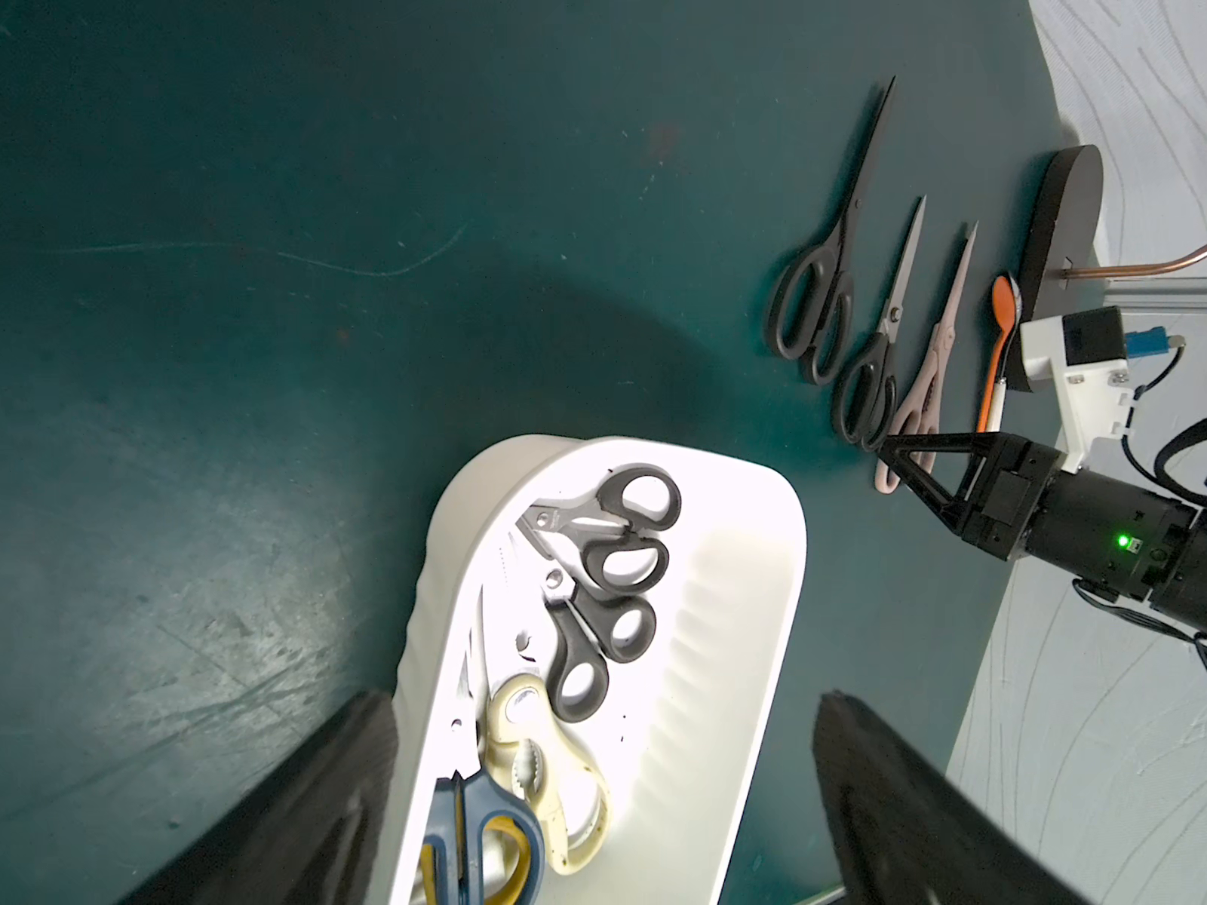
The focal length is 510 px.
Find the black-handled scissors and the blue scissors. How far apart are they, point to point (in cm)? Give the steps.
Black-handled scissors: at (863, 400), depth ≈ 34.2 cm
Blue scissors: at (475, 805), depth ≈ 19.2 cm
Gap in the image plane ≈ 27.1 cm
Depth gap = 34.2 − 19.2 = 15.0 cm
Distance = √(gap in the image plane² + depth gap²) = √(27.1² + 15.0²) = 31.0 cm
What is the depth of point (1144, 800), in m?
0.576
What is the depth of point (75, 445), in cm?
13.2
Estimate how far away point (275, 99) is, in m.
0.142
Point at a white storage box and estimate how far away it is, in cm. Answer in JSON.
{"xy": [677, 727], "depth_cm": 25.9}
